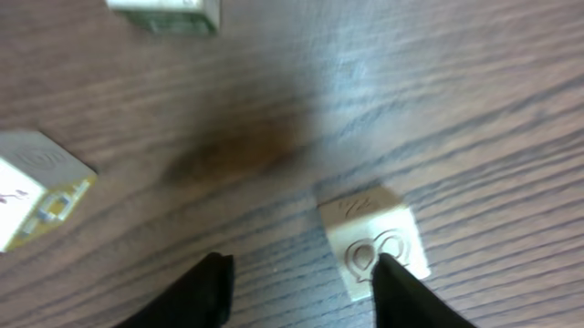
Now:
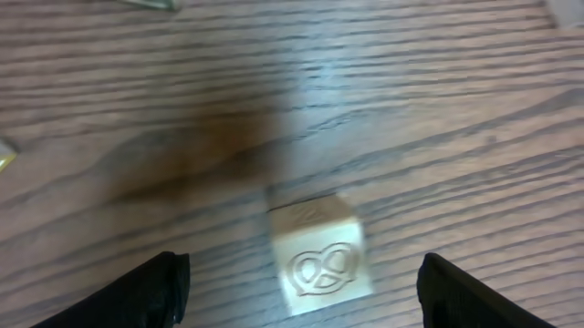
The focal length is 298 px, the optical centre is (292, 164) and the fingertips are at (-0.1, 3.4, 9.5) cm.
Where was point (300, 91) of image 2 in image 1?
[336, 90]
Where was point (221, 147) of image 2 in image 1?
[267, 151]
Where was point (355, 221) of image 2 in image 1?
[404, 209]
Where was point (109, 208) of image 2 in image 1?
[175, 215]
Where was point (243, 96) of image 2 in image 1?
[282, 101]
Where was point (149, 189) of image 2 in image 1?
[207, 196]
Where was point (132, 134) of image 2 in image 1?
[189, 147]
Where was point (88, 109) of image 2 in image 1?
[150, 130]
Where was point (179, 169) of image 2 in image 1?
[231, 175]
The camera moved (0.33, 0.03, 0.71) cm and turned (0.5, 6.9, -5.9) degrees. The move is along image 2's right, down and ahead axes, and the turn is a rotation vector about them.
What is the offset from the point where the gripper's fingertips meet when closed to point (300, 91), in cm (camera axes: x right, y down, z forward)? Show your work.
Match in image 1: (336, 90)
Lens distortion: small
Without the rotation = (336, 90) rotated by (-0.5, -6.9, 5.9) degrees = (307, 97)
Shift in x = 307 - 300 = 7 px, too small to triangulate
Estimated depth: about 11.9 cm
Right of the camera = (x - centre x) * depth / focal length = (300 - 292) * 11.9 / 298 = 0.3 cm
Down from the camera = (y - centre y) * depth / focal length = (91 - 164) * 11.9 / 298 = -2.9 cm
Offset = (right, down, depth) - fingertips = (0.3, -2.9, 11.9) - (-0.1, 3.4, 9.5) = (0.4, -6.3, 2.4) cm
Between the fingers? no
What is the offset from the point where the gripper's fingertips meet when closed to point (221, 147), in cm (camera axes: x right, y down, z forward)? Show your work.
Match in image 1: (267, 151)
Lens distortion: small
Without the rotation = (267, 151) rotated by (-0.5, -6.9, 5.9) degrees = (232, 149)
Shift in x = 232 - 221 = 11 px
Pixels from centre = 232 - 292 = -60 px
Depth = (focal length * move right - pixels from centre * move ahead) / shift = (298 * 0.33 - (-60) * 0.71) / 11 = (98.34 - (-42.6)) / 11 = 140.94 / 11 = 12.8 cm
Right of the camera = (x - centre x) * depth / focal length = (221 - 292) * 12.8 / 298 = -3.0 cm
Down from the camera = (y - centre y) * depth / focal length = (147 - 164) * 12.8 / 298 = -0.7 cm
Offset = (right, down, depth) - fingertips = (-3.0, -0.7, 12.8) - (-0.1, 3.4, 9.5) = (-2.9, -4.1, 3.3) cm
Between the fingers? no
